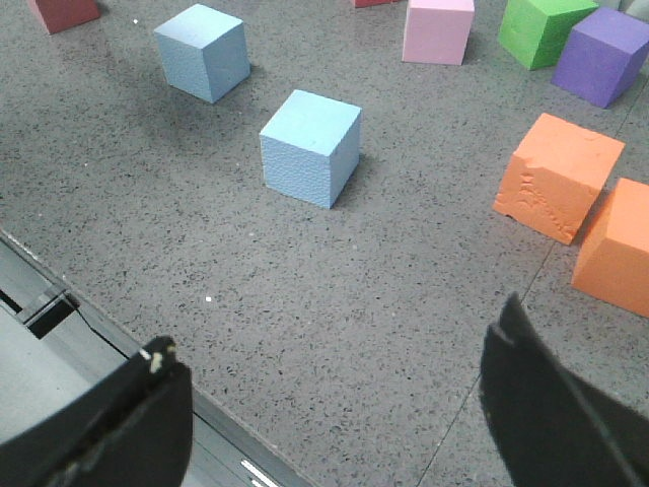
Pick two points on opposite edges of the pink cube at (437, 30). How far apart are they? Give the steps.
Real size ≈ 6.3 cm
Edges: (405, 28), (469, 33)
Size in the image = √((469 − 405)² + (33 − 28)²) = 64 px
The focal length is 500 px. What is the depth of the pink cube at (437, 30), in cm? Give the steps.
Depth = focal length × real size ÷ size in the image = 500 × 6.3 ÷ 64 = 49.2 cm
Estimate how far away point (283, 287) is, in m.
0.358
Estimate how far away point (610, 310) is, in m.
0.346
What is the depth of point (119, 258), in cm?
37.5
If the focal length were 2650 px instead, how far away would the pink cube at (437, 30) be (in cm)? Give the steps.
Depth = focal length × real size ÷ size in the image = 2650 × 6.3 ÷ 64 = 260.9 cm
